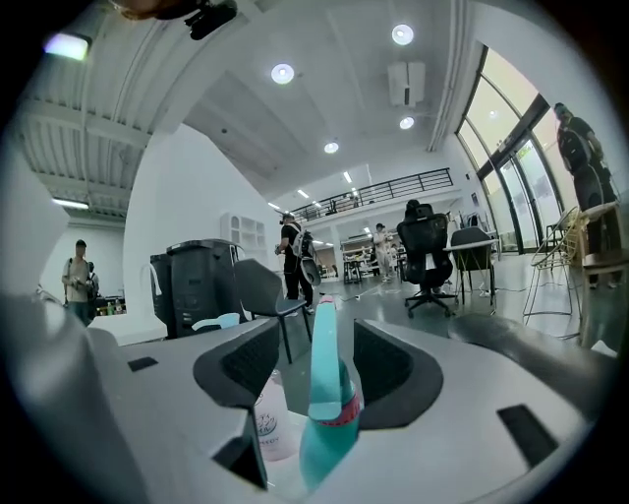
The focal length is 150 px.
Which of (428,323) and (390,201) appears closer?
(428,323)

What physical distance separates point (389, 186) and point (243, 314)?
6.34 m

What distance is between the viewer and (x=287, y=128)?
4773mm

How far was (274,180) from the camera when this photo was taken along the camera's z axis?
7.31 m

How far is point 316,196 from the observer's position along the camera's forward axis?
7.33 metres

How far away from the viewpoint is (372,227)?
616.1cm

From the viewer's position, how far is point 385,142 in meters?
5.00

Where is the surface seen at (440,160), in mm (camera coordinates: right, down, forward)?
(5016, -3519, 4344)

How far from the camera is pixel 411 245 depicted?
135.1 centimetres

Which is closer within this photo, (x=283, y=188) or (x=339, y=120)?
(x=339, y=120)

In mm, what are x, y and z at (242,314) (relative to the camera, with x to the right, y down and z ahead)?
(-661, 594, 1213)

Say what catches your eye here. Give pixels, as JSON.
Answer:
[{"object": "pink bottle", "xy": [268, 428]}, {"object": "spray bottle", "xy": [324, 418]}]

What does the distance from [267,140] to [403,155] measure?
5.65 m

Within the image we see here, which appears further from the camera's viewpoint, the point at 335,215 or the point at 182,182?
the point at 335,215

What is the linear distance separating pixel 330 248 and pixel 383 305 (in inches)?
206.51

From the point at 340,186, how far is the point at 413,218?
598.6 centimetres

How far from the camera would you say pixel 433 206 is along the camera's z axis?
459.1 centimetres

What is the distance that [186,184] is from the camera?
183.0 centimetres
